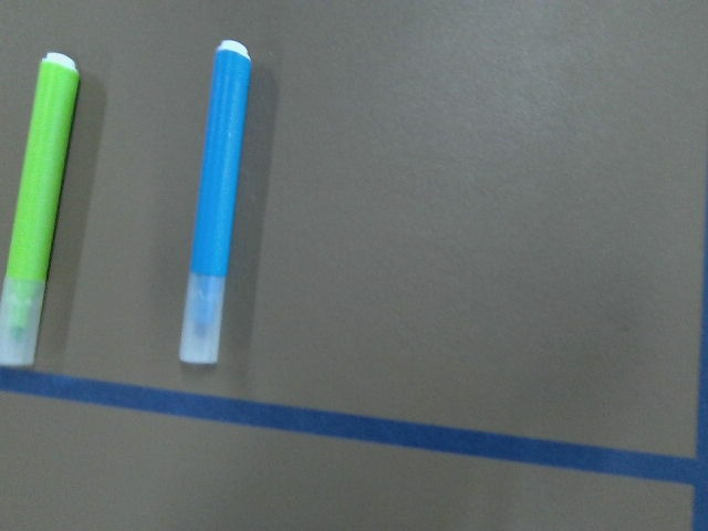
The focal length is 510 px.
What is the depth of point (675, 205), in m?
0.209
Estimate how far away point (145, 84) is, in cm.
22.8
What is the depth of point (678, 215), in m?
0.209
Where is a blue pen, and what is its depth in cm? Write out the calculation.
Position in the image: (200, 326)
Edge pixels: (197, 363), (234, 41)
Size in pixels = √((234 − 197)² + (363 − 41)²) = 324 px
Physical size ≈ 13.3 cm
Distance from the camera = focal length × physical size / size in pixels = 510 × 13.3 / 324 = 20.9 cm
